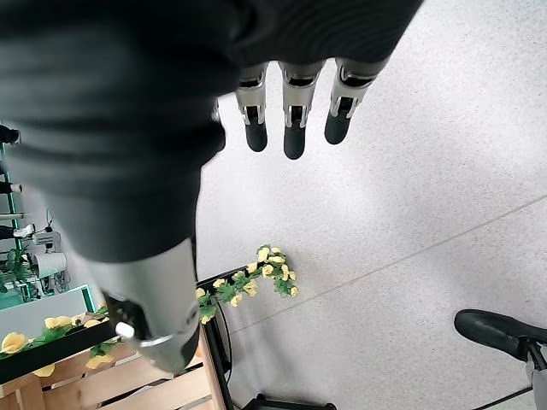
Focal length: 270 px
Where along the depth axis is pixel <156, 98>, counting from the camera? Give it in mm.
It's about 52 mm away.

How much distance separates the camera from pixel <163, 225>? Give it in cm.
Pixel <163, 225> sits about 7.0 cm away.

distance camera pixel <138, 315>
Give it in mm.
Approximately 84 mm.

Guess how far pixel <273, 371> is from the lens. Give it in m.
Maybe 0.932 m.

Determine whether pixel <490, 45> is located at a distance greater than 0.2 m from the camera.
yes

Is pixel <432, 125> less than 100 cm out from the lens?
yes

